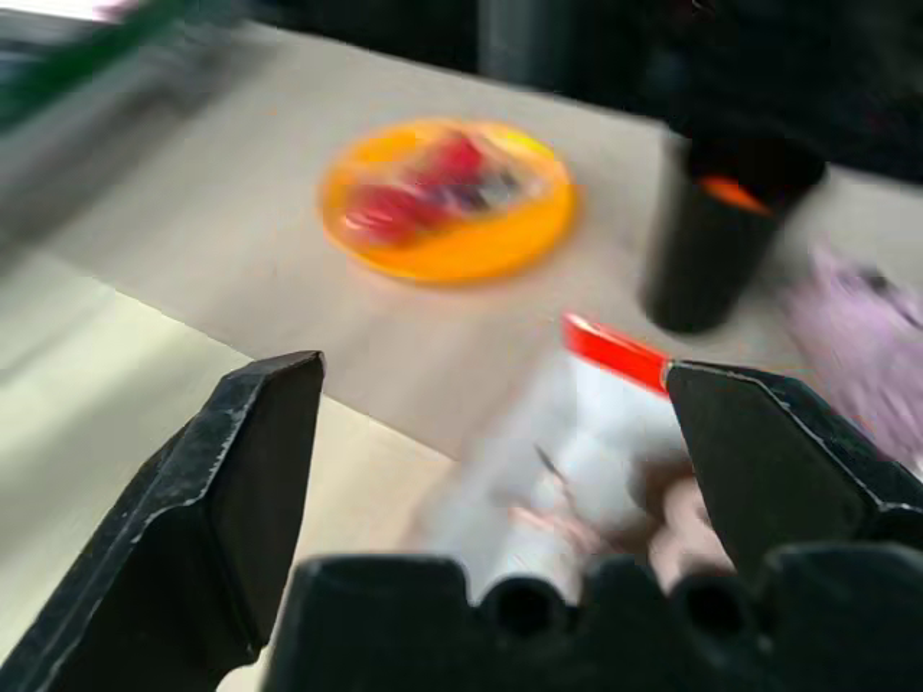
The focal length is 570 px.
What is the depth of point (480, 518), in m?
0.271
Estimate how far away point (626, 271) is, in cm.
38.7
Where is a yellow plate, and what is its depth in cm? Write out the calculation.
Position in the image: (485, 248)
Endpoints: (320, 201), (574, 201)
Span in the image = 574 - 320 = 254 px
True span: about 19.2 cm
Distance from the camera = focal length * true span / span in the image = 570 * 19.2 / 254 = 43.1 cm
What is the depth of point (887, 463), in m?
0.064
